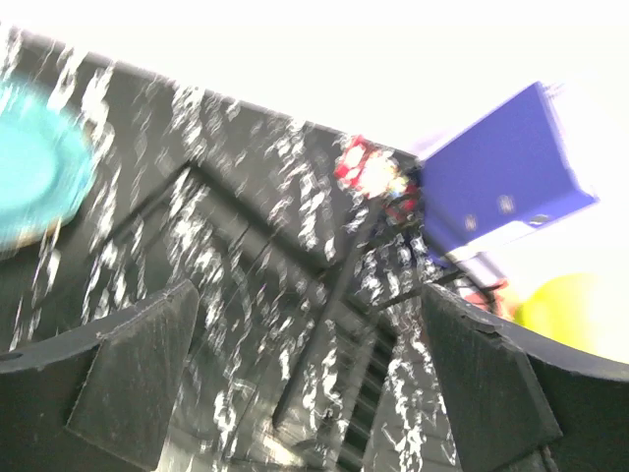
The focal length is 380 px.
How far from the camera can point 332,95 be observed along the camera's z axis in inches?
28.83

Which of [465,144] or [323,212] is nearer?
[323,212]

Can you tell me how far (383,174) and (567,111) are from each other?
0.394 metres

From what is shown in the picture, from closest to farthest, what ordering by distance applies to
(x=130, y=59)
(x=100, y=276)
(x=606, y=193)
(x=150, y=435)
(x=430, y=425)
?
(x=150, y=435), (x=100, y=276), (x=130, y=59), (x=430, y=425), (x=606, y=193)

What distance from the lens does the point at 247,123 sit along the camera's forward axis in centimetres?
68.6

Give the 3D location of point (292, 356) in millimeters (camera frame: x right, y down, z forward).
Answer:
(-34, 169, 554)

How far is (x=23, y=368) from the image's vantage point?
0.197ft

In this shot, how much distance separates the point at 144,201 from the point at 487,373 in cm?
51.5

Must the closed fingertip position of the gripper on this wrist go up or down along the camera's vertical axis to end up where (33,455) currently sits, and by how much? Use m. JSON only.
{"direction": "down", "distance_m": 0.018}

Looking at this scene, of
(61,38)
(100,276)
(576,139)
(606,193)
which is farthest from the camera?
(576,139)

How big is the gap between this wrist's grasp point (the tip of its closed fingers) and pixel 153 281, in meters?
0.394

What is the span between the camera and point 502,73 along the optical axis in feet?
2.443

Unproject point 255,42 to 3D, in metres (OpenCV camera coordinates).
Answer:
(-0.095, -0.307, 0.593)

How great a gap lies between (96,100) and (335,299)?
0.460m

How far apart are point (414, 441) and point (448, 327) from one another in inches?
23.27

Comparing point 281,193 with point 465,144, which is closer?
point 281,193

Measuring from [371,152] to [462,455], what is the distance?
0.790 meters

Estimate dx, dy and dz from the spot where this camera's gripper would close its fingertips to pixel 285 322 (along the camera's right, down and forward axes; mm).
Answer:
(-43, 103, 421)

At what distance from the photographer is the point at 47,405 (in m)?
0.064

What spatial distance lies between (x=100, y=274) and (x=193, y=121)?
29.3 cm

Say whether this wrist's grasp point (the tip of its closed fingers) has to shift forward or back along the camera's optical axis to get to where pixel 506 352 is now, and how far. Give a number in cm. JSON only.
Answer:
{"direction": "back", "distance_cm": 6.4}

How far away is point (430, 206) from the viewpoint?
0.866 metres

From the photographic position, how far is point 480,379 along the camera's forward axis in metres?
0.098

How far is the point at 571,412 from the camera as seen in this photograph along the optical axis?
0.211 ft

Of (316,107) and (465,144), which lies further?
(465,144)

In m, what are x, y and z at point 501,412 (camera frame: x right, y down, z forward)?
(0.043, 0.040, 0.087)

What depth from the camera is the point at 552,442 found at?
69 mm
